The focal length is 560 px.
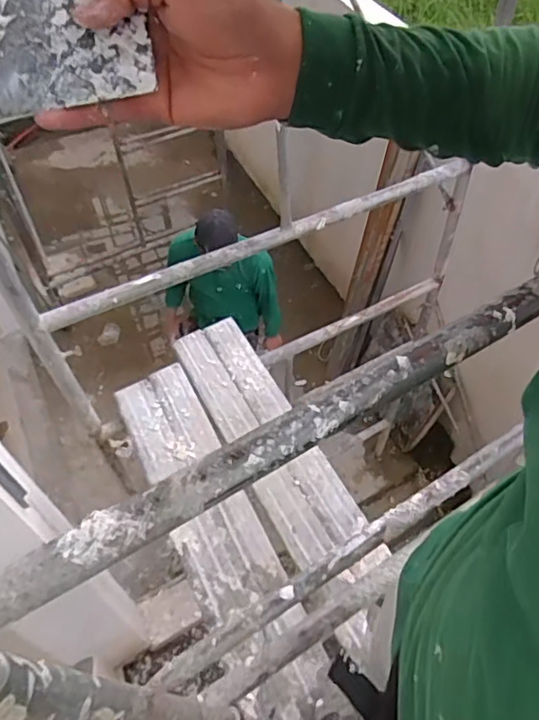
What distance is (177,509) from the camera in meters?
0.303

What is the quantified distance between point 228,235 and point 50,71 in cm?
194.4

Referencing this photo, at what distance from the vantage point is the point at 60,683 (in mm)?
435

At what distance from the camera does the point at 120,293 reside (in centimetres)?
133.3

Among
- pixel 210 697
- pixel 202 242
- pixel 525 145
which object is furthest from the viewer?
pixel 202 242

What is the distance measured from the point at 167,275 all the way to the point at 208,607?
776mm

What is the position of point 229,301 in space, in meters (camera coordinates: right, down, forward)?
(-0.182, -0.296, 2.750)

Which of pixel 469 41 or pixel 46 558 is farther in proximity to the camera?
pixel 469 41

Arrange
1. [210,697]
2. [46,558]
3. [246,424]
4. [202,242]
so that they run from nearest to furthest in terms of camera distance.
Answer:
[46,558] < [210,697] < [246,424] < [202,242]

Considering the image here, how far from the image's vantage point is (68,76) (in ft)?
0.970

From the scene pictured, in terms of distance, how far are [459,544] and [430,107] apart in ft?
0.984

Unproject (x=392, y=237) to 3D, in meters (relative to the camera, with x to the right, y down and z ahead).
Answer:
(0.618, -0.616, 2.725)

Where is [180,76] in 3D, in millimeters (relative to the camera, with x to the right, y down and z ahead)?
(-52, -165, 314)

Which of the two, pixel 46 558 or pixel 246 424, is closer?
pixel 46 558

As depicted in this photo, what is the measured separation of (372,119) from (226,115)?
9.6 centimetres

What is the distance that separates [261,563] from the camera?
1.498 metres

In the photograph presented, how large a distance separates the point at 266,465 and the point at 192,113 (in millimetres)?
203

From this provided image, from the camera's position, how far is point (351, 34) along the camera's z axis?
306 millimetres

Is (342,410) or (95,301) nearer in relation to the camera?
(342,410)

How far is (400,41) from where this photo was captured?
31.8cm

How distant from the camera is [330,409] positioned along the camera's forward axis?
0.321 meters

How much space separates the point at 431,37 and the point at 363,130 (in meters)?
0.074

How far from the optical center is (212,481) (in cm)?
30.7
